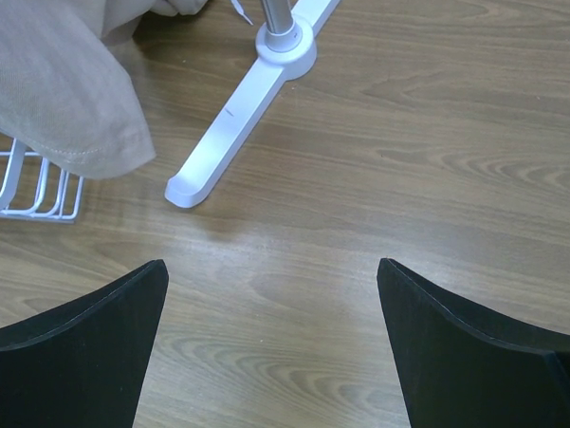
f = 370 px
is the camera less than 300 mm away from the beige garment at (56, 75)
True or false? True
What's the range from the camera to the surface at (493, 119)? 339 mm
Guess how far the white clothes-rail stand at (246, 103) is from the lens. 351 mm
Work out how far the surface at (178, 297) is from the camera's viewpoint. 337 mm
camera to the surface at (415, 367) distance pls 106 mm
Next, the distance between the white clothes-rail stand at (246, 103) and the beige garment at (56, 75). 192 mm
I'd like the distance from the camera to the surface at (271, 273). 331 mm
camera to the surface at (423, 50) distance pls 363 mm
